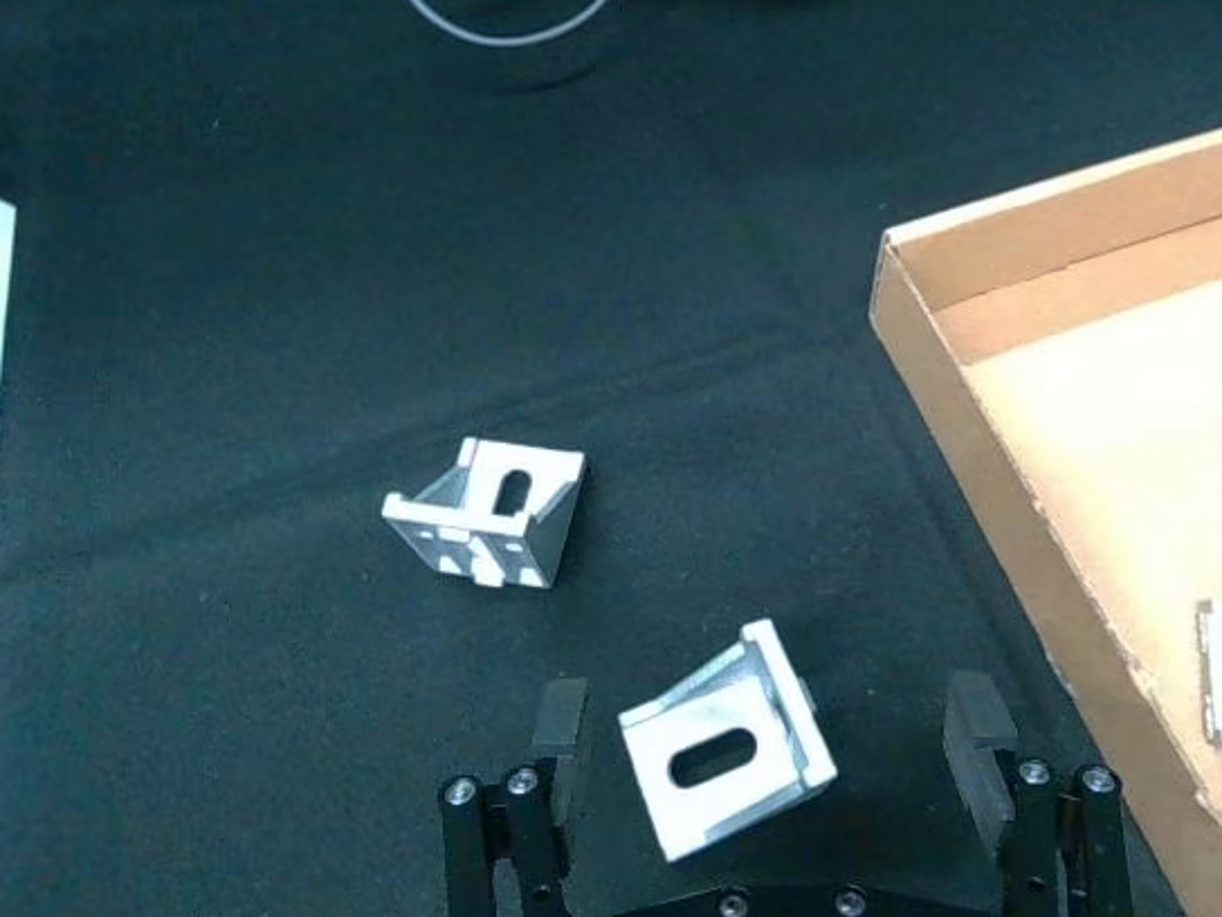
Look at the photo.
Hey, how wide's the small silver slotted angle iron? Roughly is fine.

0.04m

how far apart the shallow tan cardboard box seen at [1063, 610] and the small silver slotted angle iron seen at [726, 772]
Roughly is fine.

0.09m

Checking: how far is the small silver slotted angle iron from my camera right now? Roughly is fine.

0.21m

